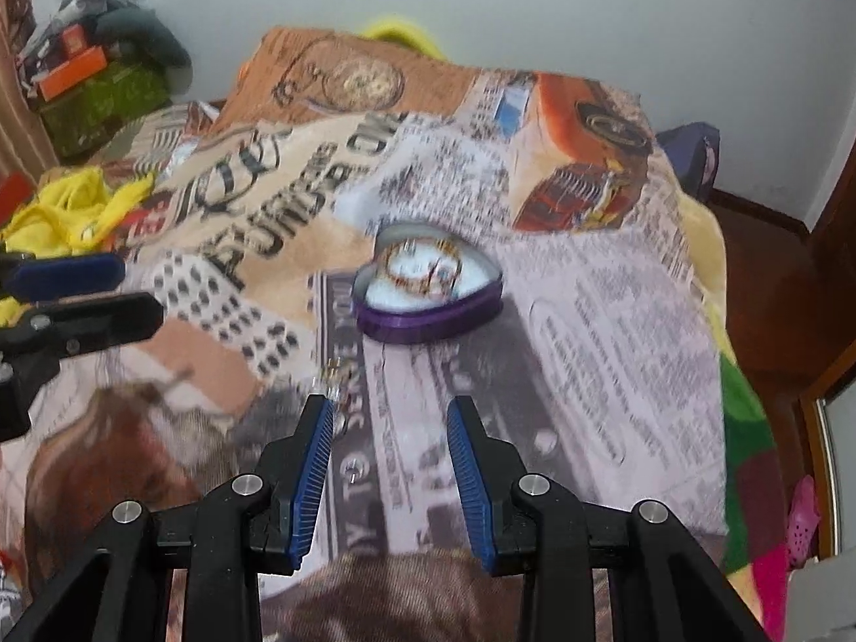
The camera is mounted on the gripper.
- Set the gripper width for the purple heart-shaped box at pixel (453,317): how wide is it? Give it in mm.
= 96
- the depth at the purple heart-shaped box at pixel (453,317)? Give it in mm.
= 250
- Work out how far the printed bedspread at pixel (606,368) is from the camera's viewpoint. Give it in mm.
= 234
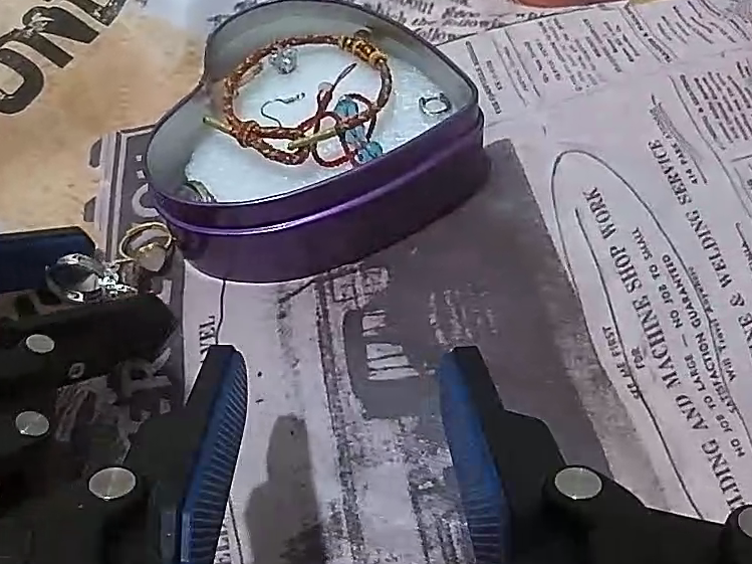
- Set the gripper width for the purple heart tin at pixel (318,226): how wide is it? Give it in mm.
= 98
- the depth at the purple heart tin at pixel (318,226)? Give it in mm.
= 167
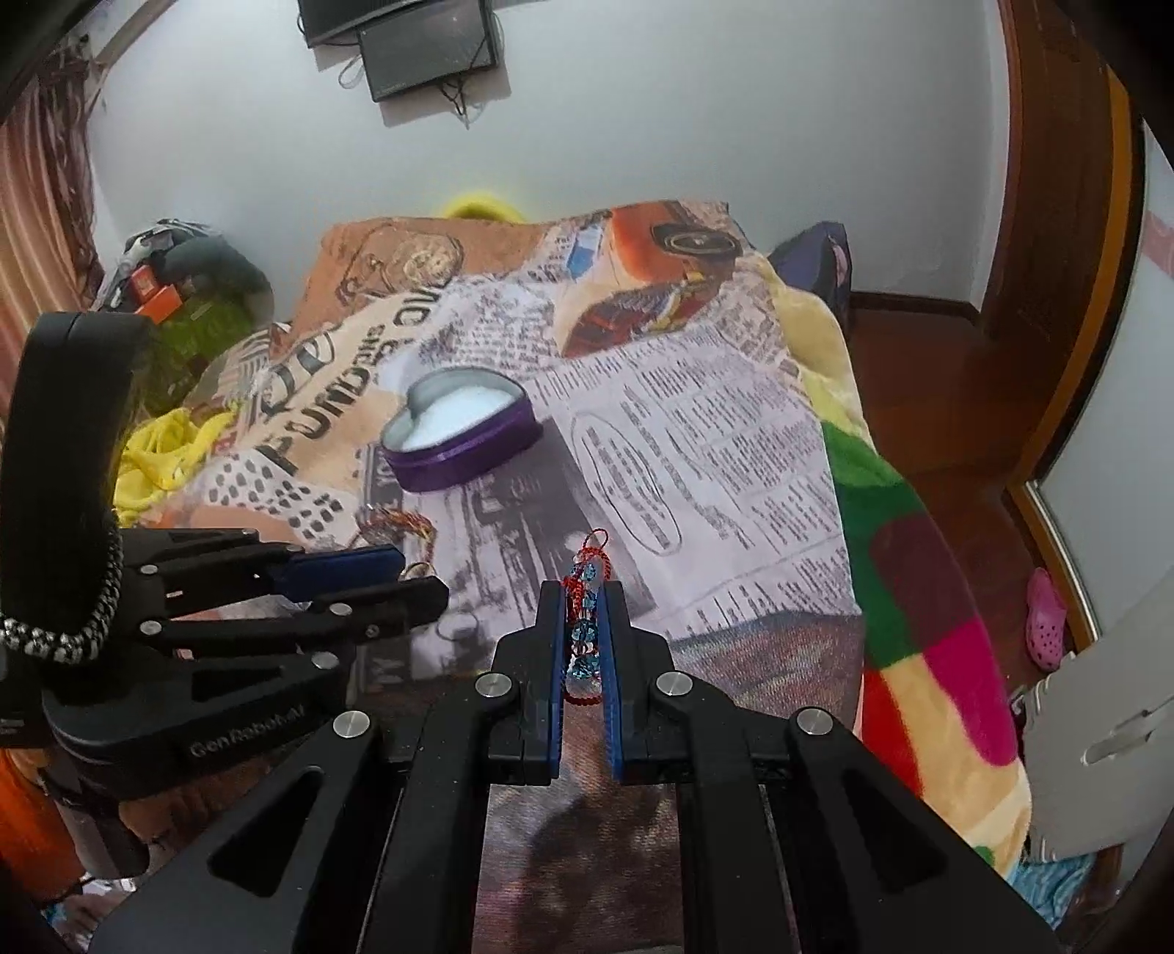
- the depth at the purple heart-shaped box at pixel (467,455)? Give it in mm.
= 269
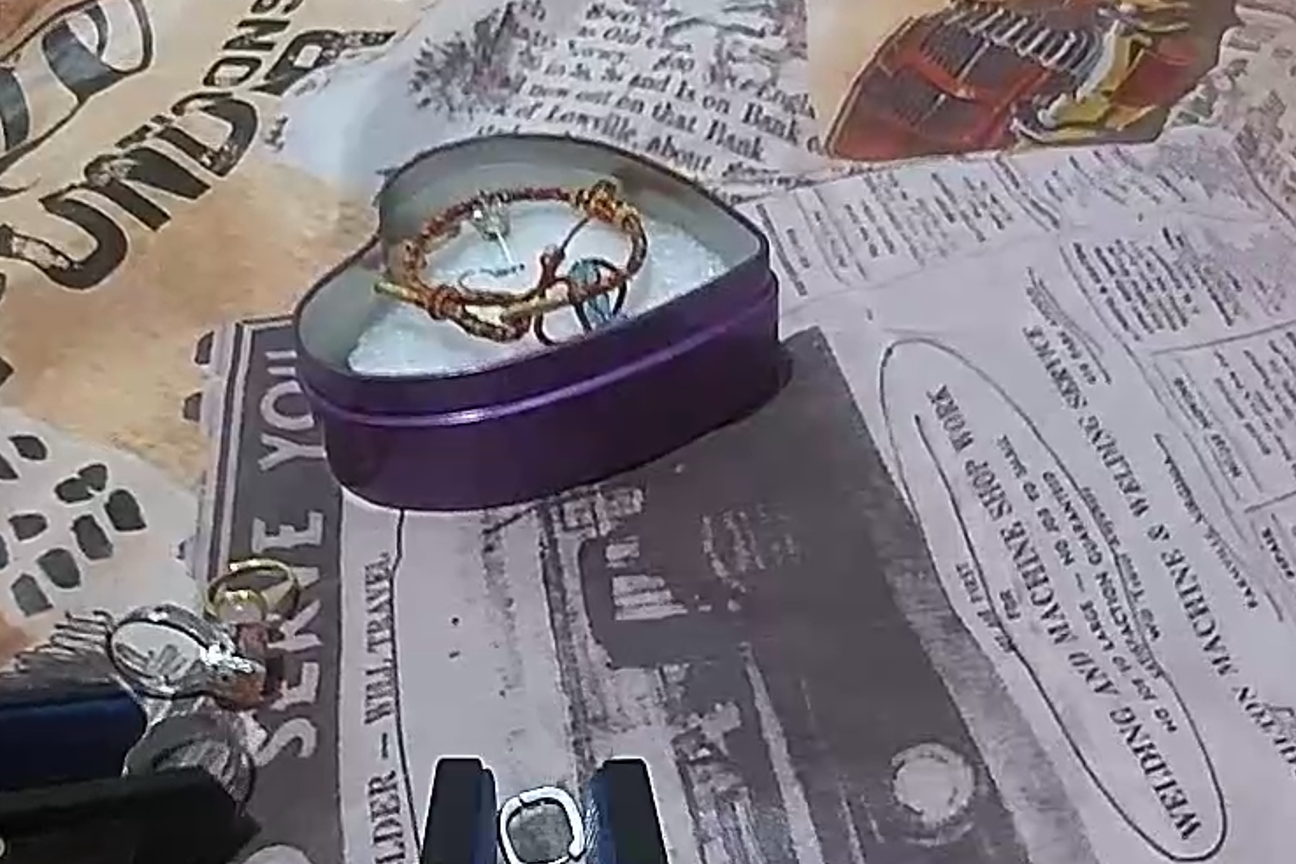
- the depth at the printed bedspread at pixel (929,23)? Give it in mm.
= 312
